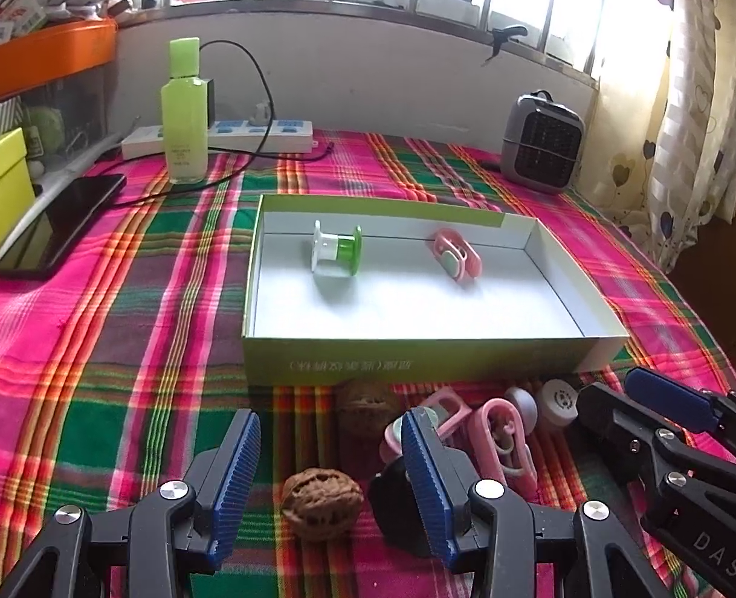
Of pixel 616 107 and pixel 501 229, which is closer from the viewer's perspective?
pixel 501 229

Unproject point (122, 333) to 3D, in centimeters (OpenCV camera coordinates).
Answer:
(-14.6, 1.9, 18.8)

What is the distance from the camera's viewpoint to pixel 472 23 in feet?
1.78

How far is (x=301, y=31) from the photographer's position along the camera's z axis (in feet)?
1.63

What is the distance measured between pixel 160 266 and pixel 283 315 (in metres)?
0.11

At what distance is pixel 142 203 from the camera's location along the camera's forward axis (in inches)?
11.91

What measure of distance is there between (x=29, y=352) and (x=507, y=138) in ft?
1.87

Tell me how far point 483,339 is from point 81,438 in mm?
208

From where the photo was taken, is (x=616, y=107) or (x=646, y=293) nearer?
(x=646, y=293)

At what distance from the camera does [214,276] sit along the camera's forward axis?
24.0 cm

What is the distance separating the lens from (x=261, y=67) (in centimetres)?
52.4

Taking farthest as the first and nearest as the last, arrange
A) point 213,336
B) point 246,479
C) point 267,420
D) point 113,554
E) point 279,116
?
point 279,116, point 213,336, point 267,420, point 246,479, point 113,554

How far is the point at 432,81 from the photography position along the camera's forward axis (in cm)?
59.1

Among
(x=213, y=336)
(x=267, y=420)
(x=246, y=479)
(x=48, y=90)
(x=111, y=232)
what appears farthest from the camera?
(x=48, y=90)

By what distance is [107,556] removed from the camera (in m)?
0.05

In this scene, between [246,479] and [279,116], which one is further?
[279,116]

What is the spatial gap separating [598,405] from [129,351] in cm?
23.9

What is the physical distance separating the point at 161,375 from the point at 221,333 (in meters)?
0.04

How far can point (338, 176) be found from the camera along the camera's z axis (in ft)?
1.31

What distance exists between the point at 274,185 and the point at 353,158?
0.463ft

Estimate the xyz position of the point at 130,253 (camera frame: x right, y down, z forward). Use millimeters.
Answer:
(-181, -38, 245)

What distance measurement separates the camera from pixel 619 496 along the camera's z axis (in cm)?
15.7

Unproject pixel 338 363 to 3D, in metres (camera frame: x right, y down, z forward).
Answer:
(-0.014, 0.030, 0.175)
